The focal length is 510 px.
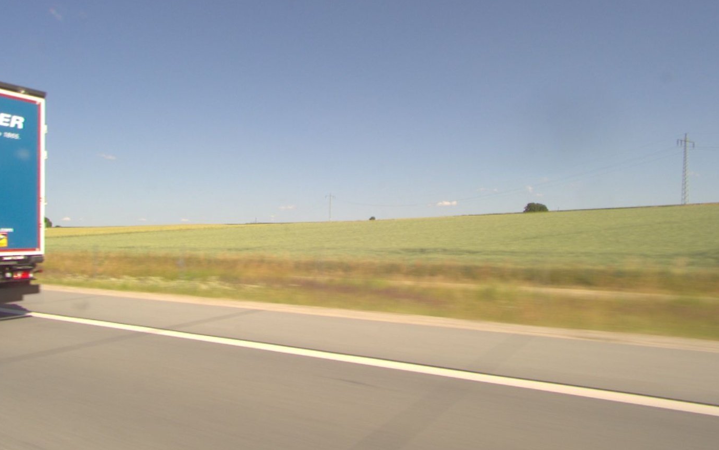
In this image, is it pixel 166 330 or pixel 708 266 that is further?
pixel 708 266

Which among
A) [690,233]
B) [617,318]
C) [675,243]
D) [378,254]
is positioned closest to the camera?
[617,318]

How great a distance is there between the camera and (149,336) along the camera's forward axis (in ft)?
24.5

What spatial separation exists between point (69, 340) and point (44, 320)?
77.9 inches

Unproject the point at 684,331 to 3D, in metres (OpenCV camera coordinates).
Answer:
(5.73, 1.80, 9.31)

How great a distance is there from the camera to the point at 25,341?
7105 mm

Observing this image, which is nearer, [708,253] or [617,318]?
[617,318]

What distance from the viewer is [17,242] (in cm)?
802

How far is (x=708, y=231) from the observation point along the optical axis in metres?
48.2

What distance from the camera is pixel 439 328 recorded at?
821 centimetres

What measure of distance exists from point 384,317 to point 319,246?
3097 centimetres

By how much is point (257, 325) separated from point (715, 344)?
262 inches

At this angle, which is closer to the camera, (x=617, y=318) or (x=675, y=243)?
(x=617, y=318)

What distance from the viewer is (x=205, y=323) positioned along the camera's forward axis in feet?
28.3

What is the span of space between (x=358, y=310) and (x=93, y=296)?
6859 mm

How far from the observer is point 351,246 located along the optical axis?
1542 inches

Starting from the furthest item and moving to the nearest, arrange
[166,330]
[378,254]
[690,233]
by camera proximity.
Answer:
1. [690,233]
2. [378,254]
3. [166,330]

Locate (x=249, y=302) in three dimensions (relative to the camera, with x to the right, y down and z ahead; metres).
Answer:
(-2.48, 1.66, 11.43)

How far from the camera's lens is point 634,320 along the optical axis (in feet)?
29.1

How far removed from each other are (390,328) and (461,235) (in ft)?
142

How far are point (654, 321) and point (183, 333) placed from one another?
817 centimetres

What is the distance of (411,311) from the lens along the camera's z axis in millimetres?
10917

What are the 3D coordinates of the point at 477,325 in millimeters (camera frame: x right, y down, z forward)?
(1889, 1569, 8397)
